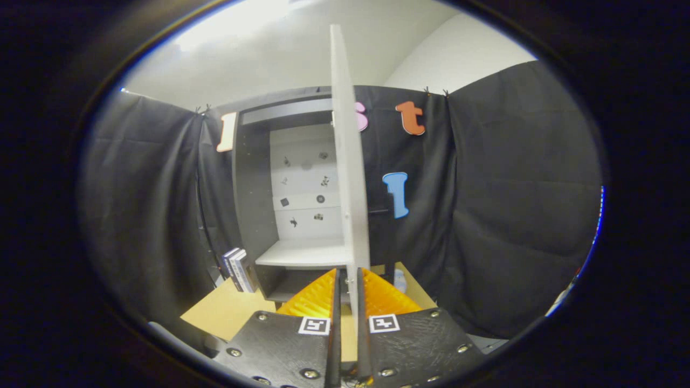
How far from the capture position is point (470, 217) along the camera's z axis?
2.772 feet

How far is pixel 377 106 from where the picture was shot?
86.4 cm

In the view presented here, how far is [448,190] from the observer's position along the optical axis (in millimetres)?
956

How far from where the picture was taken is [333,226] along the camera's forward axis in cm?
80.6

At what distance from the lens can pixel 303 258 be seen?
0.57 m

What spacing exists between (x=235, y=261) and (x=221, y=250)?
1.228 feet

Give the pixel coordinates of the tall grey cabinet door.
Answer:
[347,161]

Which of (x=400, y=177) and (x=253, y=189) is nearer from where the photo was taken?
(x=253, y=189)

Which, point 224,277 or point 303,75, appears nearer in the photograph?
point 224,277

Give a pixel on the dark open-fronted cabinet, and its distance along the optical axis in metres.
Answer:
(253, 188), 0.588 metres

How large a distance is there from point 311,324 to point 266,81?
7.928 ft

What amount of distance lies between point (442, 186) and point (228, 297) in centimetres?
140.5

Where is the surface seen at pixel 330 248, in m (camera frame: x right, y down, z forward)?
(-0.073, 0.210, 0.661)

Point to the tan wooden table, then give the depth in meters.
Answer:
(226,310), 0.499 meters

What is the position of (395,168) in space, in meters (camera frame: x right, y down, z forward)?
(0.251, -0.199, 0.920)

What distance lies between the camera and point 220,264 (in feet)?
2.87

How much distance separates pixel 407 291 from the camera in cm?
68.5

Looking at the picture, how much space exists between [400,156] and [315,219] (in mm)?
588

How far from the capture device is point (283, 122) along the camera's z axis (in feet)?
2.02
